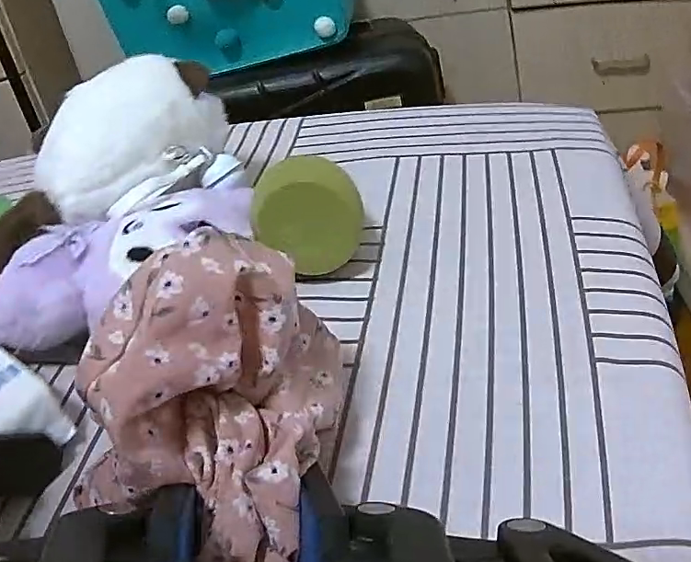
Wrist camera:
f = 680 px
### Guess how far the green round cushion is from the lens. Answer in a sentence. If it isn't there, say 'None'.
Judging by eye, the green round cushion is 22 cm from the camera.

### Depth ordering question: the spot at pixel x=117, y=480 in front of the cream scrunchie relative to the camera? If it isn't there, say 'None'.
None

